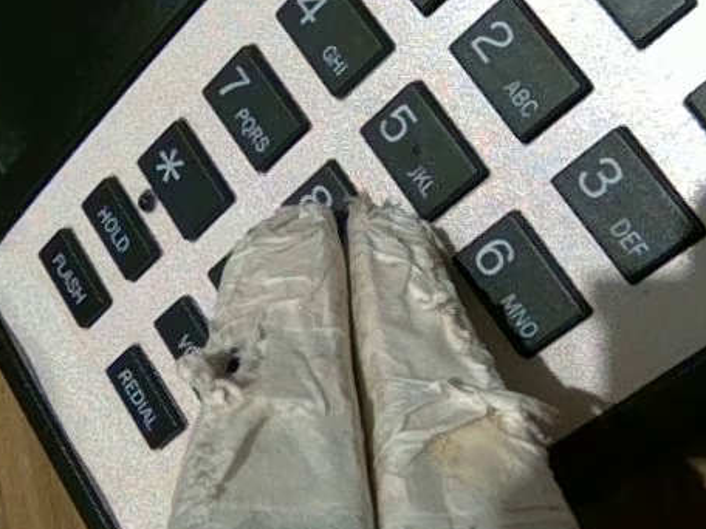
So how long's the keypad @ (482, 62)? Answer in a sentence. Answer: The actual length of the keypad @ (482, 62) is close to 1.5 centimetres.
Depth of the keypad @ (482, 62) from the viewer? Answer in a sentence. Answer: The depth at the keypad @ (482, 62) is 11.6 centimetres.
